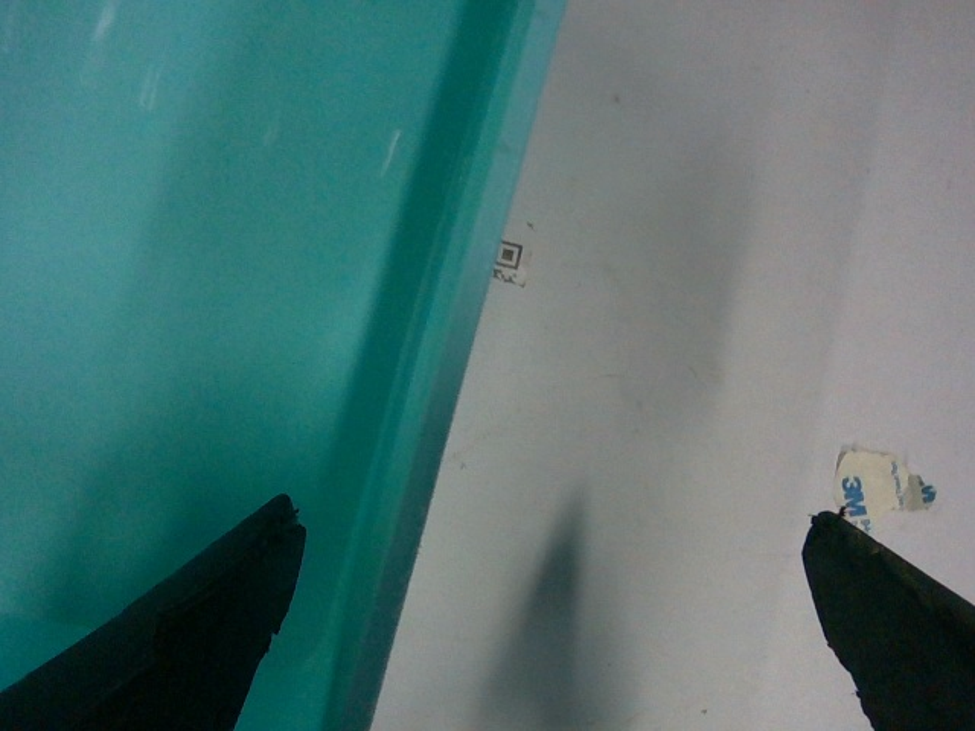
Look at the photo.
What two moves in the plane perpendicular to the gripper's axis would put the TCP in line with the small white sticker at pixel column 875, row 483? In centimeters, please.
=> 10.7 to the right and 5.3 down
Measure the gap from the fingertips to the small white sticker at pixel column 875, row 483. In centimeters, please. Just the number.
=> 14.0
